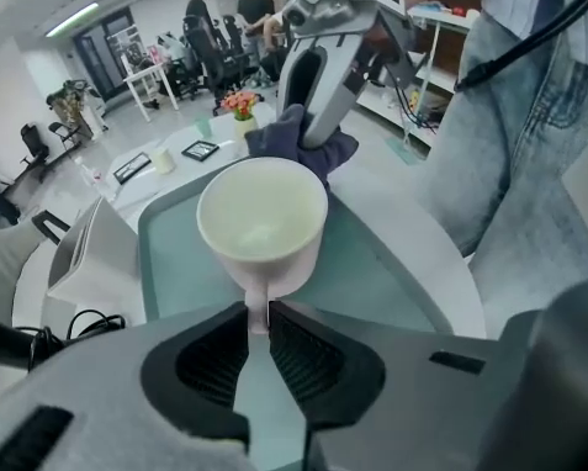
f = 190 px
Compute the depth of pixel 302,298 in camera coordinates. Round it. roughly 18 cm
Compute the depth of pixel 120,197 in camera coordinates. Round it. roughly 57 cm
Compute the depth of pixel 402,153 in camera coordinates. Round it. roughly 135 cm
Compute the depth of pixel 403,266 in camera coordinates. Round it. roughly 19 cm
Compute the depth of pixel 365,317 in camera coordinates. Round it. roughly 17 cm
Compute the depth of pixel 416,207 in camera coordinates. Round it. roughly 23 cm
